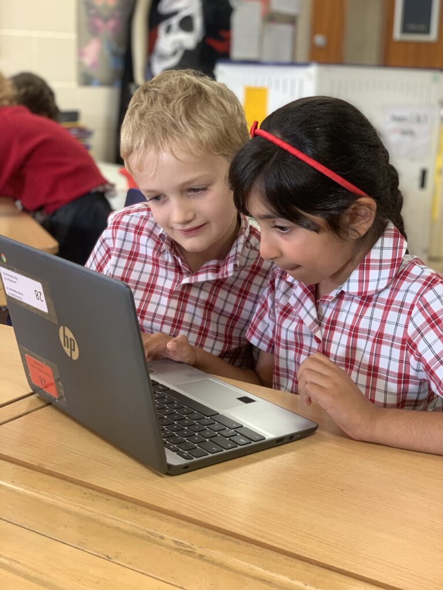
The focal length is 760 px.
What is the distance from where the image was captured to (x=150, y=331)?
4.61ft

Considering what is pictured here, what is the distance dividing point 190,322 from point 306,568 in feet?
2.52

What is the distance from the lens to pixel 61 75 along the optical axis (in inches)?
163

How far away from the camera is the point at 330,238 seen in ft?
3.49

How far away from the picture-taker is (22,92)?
3197 mm

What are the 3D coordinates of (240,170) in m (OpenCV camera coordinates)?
(0.03, -0.18, 1.07)

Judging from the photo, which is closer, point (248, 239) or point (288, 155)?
point (288, 155)

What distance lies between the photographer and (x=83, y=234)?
268 centimetres

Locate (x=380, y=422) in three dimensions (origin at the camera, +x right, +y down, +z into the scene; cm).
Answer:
(19, 15, 91)

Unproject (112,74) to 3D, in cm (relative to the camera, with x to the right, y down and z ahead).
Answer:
(-62, -126, 435)

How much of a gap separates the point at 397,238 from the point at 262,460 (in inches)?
17.1

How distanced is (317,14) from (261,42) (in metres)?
0.40

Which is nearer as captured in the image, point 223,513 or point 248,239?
point 223,513

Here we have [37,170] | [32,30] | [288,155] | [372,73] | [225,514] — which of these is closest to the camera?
[225,514]

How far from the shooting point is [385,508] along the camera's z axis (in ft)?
2.45

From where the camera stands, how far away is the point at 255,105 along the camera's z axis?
330cm

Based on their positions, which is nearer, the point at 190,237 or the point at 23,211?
the point at 190,237

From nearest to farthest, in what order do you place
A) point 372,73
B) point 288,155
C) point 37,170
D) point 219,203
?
point 288,155, point 219,203, point 37,170, point 372,73

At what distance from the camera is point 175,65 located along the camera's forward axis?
428 cm

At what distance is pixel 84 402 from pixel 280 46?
14.0 ft

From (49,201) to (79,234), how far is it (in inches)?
6.1

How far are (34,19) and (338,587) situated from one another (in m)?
3.89

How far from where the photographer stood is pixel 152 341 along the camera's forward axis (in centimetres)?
117
